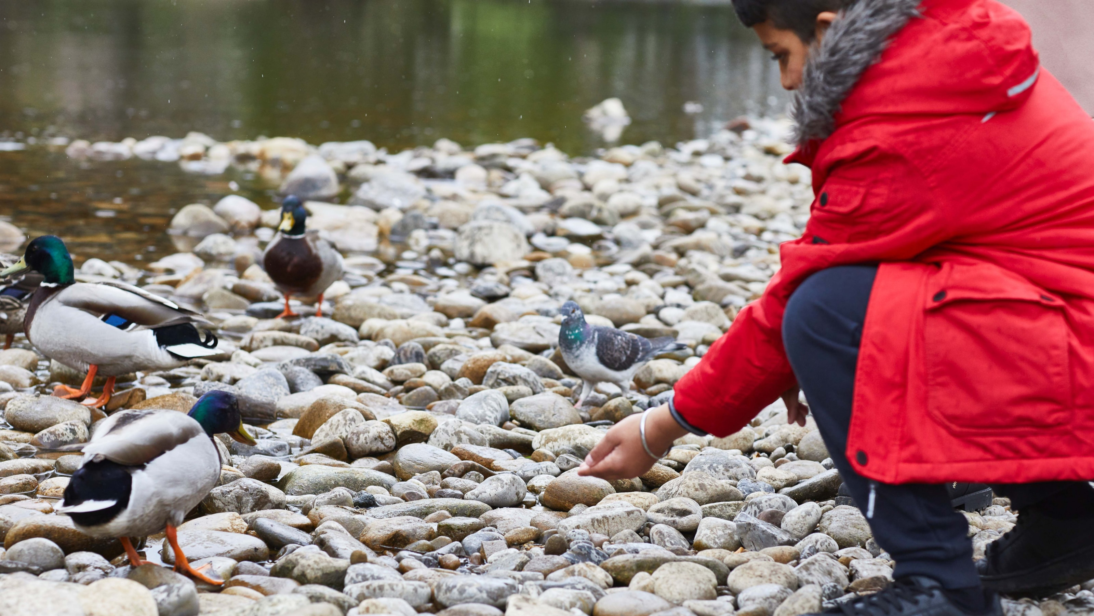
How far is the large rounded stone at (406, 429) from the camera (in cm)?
365.4
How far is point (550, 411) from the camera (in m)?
4.04
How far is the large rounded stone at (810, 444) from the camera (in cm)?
350.2
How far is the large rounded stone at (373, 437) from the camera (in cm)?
356.2
